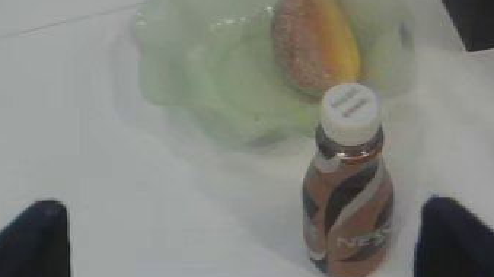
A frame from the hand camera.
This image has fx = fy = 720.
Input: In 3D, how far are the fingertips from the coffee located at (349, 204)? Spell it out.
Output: Thirty centimetres
